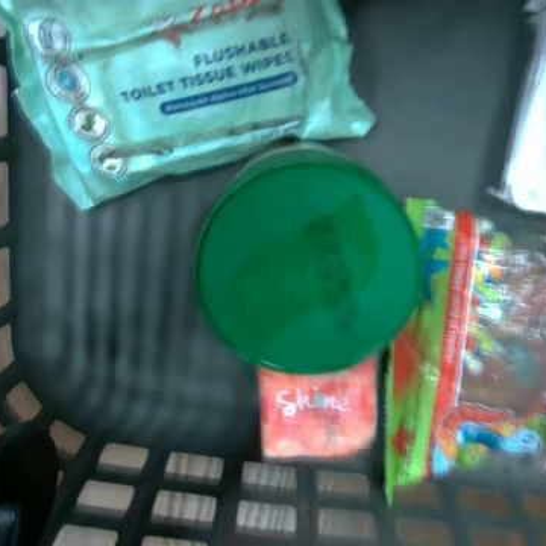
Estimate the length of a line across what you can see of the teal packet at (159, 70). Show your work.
Real size ≈ 12.3 cm
Opposite edges: (22, 107), (345, 22)
Size in the image = sqrt((345 - 22)^2 + (107 - 22)^2) = 334 px
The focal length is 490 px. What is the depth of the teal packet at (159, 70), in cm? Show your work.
Depth = focal length * real size / size in the image = 490 * 12.3 / 334 = 18.0 cm
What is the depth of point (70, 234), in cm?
22.3
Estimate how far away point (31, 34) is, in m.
0.17
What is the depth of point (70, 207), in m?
0.22
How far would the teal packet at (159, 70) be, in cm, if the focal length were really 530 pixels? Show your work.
Depth = focal length * real size / size in the image = 530 * 12.3 / 334 = 19.5 cm
